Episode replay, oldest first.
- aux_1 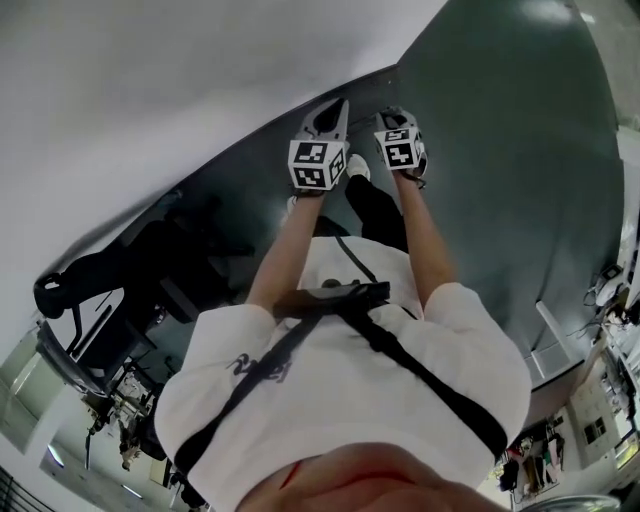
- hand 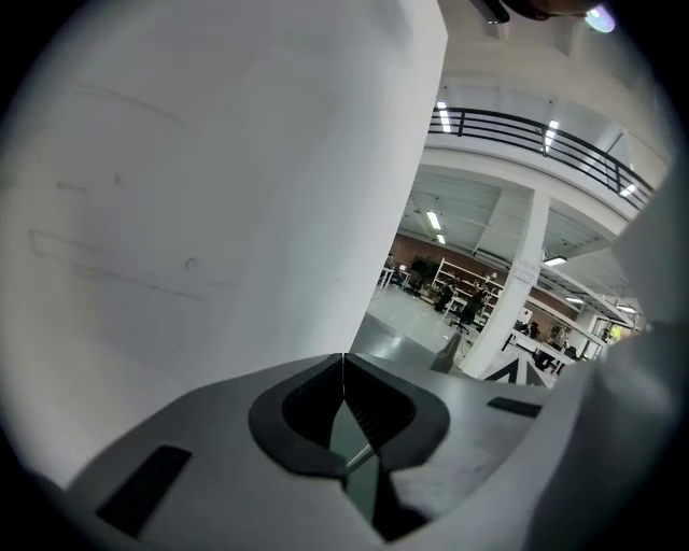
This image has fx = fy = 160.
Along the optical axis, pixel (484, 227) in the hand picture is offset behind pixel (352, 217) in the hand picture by 268.9 cm.
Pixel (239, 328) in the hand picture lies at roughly 17.6 cm from the camera.
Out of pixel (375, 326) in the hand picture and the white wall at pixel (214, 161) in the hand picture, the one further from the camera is pixel (375, 326) in the hand picture.
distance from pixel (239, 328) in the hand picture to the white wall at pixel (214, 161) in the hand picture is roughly 18.0 cm
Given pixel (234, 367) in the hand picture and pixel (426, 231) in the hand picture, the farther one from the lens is pixel (426, 231) in the hand picture.
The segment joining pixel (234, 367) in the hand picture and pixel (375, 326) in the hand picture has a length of 242.3 cm.
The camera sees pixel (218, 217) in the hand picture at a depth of 11.9 cm.
